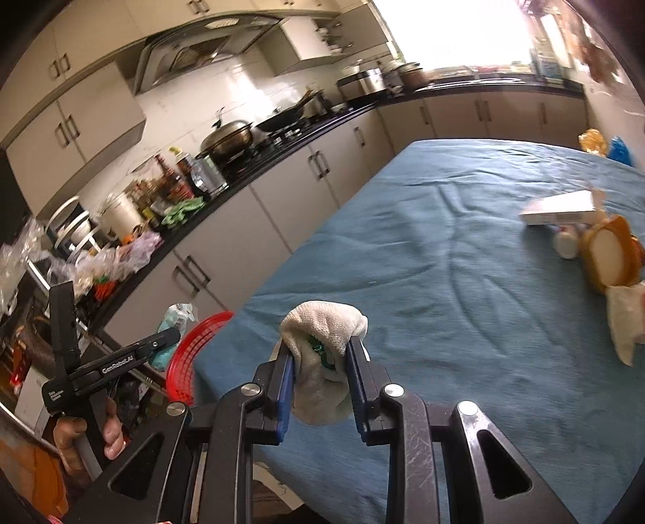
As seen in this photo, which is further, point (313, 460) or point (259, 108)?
point (259, 108)

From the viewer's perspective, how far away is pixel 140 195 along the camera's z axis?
831 millimetres

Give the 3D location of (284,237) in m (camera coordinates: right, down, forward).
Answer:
(-0.146, -0.184, 1.080)

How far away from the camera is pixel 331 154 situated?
117.6 centimetres

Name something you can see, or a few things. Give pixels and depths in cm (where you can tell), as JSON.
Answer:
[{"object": "crumpled white cloth wad", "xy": [322, 362], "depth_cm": 11.4}, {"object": "orange round container", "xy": [610, 254]}, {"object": "white box", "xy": [560, 207]}, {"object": "basket", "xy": [191, 353]}, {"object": "crumpled white paper", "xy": [627, 318]}, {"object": "blue-covered table", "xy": [443, 281], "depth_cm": 22.1}]

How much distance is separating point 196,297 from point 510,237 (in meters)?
0.92

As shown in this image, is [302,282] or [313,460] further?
[302,282]

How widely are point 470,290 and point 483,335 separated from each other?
0.05 metres

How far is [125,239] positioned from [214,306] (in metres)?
0.44

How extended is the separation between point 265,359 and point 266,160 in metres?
0.92

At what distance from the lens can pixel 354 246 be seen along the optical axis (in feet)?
1.05

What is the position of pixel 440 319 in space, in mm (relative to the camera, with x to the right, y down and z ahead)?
(107, 36, 195)

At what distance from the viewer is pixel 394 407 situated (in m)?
0.07

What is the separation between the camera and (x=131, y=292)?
2.147 ft

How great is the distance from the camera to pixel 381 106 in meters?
1.33

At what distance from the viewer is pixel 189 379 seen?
43.4cm

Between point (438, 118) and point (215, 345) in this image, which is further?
point (438, 118)

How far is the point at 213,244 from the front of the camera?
0.85m
